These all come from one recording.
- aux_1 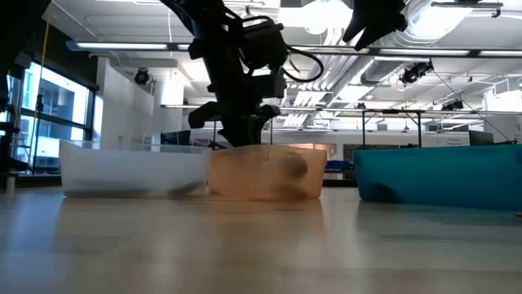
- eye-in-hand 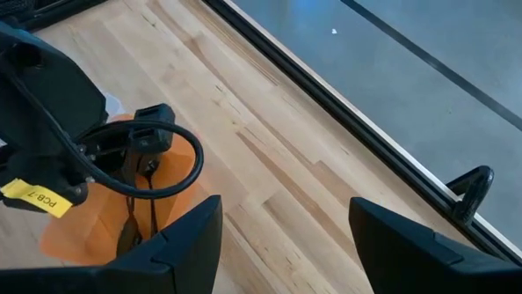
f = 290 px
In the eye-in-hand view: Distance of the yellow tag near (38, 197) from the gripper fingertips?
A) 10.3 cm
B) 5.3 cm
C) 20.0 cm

C

